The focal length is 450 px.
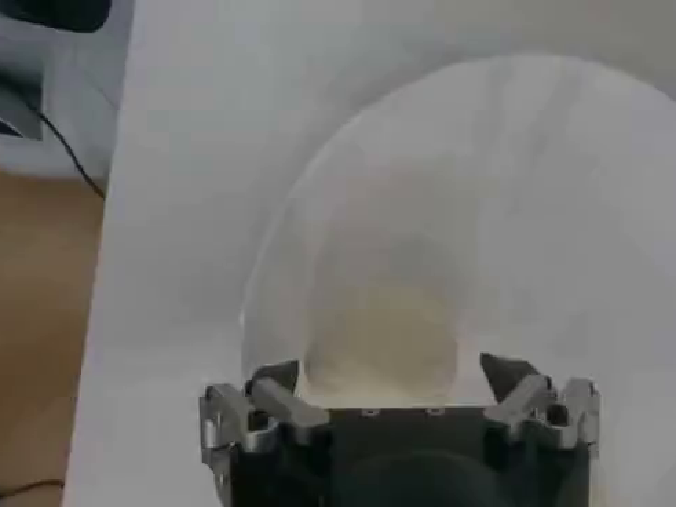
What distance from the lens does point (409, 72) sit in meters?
0.243

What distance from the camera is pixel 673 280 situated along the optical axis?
0.251 meters

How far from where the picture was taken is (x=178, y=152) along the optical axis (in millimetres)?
237

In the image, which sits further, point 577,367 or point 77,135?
point 77,135

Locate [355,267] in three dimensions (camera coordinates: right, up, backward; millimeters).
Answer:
(10, -8, -236)

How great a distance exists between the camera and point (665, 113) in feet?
0.752

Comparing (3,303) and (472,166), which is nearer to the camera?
(472,166)

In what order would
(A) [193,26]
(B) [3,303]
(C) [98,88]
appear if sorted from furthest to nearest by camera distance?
(B) [3,303], (C) [98,88], (A) [193,26]

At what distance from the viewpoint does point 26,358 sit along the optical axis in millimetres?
953

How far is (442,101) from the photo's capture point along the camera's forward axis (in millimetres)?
223

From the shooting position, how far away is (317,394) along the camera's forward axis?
0.238 m

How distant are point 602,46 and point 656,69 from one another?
0.122 ft

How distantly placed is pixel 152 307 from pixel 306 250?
86 mm

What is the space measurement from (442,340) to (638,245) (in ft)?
0.422

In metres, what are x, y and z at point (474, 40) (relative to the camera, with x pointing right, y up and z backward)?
(0.076, 0.118, -0.245)

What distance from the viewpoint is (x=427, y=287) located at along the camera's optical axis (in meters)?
0.243

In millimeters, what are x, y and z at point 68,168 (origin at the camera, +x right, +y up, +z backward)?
(-448, 141, -779)

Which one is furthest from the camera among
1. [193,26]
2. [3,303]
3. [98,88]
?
[3,303]

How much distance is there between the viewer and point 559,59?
0.725 feet

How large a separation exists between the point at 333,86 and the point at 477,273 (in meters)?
0.128

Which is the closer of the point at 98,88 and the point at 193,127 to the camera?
the point at 193,127

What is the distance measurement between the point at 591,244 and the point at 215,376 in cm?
22.2

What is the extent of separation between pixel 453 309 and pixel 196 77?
0.183 meters
